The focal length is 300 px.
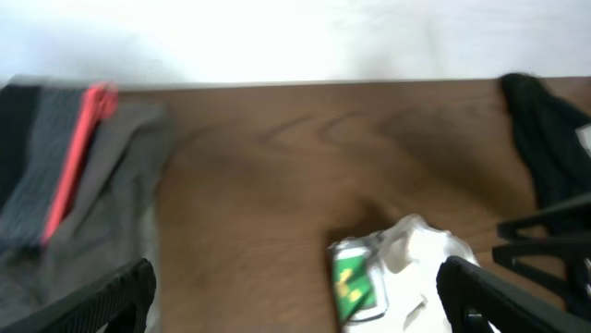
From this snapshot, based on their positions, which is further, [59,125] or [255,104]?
[255,104]

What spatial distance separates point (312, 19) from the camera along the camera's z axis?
1.322 ft

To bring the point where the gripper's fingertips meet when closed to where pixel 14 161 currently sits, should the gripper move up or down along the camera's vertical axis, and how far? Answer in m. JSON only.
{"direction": "up", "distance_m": 0.039}

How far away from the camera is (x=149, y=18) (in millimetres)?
342

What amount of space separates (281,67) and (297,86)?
0.050m

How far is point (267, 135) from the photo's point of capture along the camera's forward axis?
44.8 cm

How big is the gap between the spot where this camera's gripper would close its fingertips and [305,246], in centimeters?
29.8

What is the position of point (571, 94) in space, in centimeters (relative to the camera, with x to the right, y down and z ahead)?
(66.5, -17.5, 72.3)

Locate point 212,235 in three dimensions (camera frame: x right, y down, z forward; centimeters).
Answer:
(-10.3, 8.3, 36.2)

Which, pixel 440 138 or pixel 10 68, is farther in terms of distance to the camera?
pixel 440 138

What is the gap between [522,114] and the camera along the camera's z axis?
60.9 cm

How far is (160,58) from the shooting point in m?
0.398

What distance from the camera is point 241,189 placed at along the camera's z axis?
0.399 m

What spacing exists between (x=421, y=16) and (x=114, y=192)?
1.529 ft

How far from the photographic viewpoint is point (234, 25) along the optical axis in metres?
0.380

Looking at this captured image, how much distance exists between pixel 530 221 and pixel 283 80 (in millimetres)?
380

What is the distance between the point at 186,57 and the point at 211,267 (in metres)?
0.276

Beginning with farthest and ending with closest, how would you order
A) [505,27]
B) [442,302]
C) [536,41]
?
[536,41] > [505,27] > [442,302]

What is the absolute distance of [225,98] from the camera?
45.8 cm

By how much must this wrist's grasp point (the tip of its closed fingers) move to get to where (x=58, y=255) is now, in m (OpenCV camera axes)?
(-0.191, 0.037, 0.142)

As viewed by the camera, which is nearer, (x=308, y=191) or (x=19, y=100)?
(x=19, y=100)

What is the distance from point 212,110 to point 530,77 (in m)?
0.704

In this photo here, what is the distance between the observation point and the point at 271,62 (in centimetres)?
45.5

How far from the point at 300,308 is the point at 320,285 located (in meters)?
0.037

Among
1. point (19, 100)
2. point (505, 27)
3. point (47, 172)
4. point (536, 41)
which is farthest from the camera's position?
point (536, 41)

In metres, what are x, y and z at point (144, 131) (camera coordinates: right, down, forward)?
(-0.158, -0.036, 0.307)

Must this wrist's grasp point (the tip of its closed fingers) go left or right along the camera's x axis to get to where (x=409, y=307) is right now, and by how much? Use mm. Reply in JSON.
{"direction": "right", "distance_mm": 121}
